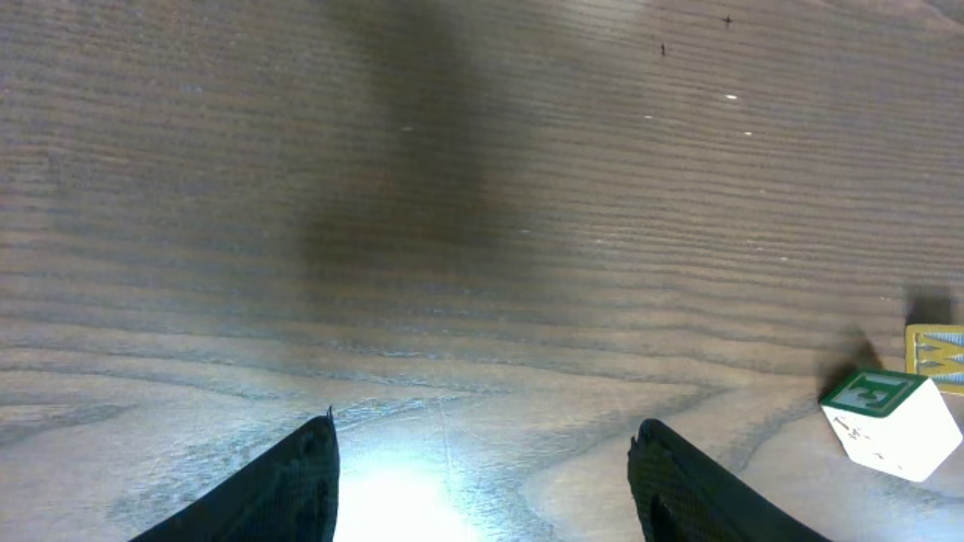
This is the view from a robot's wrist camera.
Measure the gap from the fingertips to the block at 884,408. Tell me briefly.
It measures 189 mm.
